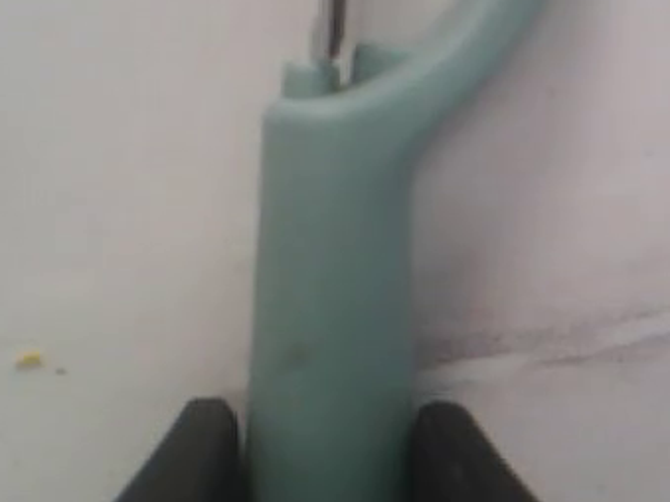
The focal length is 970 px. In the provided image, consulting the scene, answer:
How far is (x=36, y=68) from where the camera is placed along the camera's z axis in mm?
113

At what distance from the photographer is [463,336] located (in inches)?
4.90

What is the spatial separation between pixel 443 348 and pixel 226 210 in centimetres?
3.3

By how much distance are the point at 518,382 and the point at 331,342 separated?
3.3 centimetres

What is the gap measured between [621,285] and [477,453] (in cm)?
3.6

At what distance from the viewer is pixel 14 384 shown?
12.0cm

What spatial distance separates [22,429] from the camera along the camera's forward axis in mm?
122

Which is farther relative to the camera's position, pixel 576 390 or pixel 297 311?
pixel 576 390

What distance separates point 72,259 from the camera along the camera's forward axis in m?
0.12

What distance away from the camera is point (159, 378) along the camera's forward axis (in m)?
0.12

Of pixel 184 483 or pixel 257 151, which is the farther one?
pixel 257 151

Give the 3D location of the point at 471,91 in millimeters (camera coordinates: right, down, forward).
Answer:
(16, -19, 113)

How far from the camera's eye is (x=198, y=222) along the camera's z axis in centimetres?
11.9

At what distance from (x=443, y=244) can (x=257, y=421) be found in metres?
0.03

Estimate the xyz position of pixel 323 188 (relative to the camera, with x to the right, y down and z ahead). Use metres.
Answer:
(-0.001, -0.007, 0.106)

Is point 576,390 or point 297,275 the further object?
point 576,390

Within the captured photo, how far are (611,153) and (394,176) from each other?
0.105 feet

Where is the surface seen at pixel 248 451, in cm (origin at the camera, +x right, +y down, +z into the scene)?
(-1.0, 2.3, 11.4)

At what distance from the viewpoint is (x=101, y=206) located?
0.12 metres

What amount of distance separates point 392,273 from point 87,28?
45mm

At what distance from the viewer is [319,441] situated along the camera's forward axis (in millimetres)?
107
